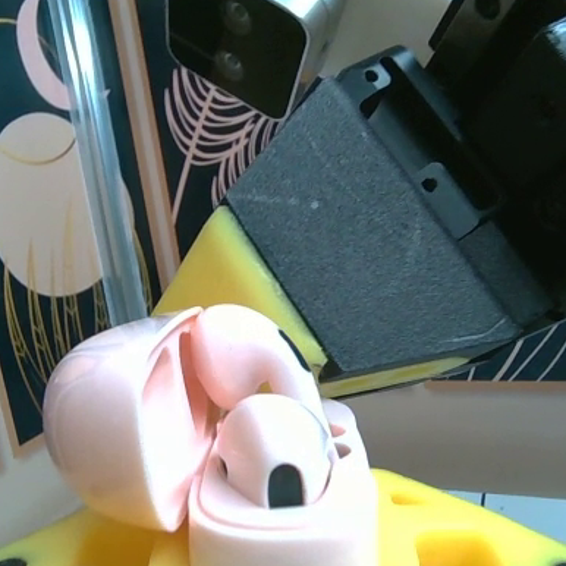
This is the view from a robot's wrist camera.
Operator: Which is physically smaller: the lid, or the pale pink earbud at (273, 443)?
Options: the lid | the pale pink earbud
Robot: the pale pink earbud
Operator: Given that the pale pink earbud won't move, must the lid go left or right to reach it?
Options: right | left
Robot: right
